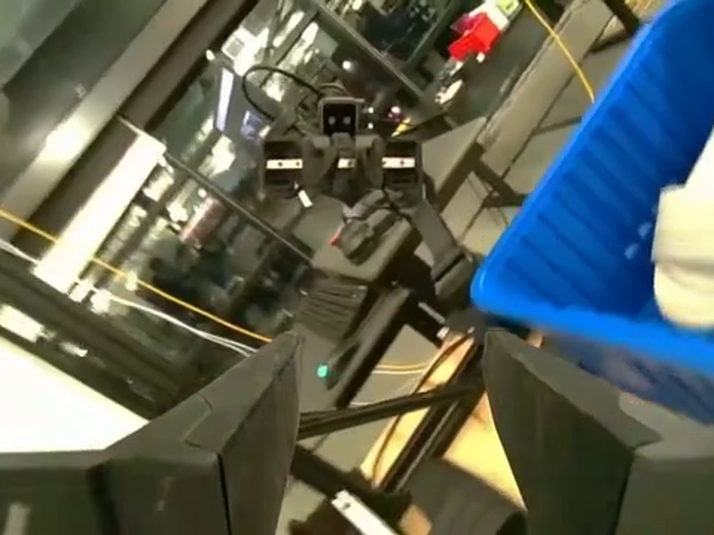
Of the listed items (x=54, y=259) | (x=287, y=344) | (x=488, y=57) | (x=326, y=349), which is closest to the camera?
(x=287, y=344)

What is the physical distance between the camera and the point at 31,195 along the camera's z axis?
3011 mm

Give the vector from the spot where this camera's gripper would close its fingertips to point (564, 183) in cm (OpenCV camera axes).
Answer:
(22.6, -11.4, 44.4)

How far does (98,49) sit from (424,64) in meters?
2.37

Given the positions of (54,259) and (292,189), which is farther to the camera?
(54,259)

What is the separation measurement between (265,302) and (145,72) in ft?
5.90

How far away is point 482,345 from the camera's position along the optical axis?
2.592 ft

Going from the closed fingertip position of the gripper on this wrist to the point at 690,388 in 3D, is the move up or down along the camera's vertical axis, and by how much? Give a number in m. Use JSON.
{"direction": "down", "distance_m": 0.079}

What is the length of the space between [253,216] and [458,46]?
6.232 feet

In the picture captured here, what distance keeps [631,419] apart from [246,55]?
394.3 cm

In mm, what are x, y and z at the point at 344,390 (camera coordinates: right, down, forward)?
(-27, 255, 1012)

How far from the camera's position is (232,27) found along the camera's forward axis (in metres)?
3.51

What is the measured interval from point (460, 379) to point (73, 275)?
10.383ft

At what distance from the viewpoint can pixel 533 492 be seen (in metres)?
0.09

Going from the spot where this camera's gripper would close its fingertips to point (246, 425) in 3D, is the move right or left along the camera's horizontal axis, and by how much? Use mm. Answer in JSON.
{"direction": "left", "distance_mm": 25}

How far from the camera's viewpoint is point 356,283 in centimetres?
120.2

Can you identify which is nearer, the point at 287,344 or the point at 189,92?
the point at 287,344

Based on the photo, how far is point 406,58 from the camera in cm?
388.5

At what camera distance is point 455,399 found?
0.73m

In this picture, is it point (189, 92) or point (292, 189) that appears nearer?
point (292, 189)

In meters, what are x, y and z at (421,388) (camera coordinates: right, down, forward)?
(0.116, 0.217, 0.872)

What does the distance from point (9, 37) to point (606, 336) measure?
3448 millimetres

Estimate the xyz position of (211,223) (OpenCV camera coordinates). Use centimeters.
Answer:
(-107.7, -32.5, 360.1)

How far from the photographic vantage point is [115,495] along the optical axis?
3.7 centimetres

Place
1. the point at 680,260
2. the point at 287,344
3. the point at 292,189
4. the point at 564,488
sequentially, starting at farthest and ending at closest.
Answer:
1. the point at 292,189
2. the point at 680,260
3. the point at 287,344
4. the point at 564,488

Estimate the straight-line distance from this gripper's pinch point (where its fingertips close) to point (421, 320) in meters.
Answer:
0.97

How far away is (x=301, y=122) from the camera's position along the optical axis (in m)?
0.60
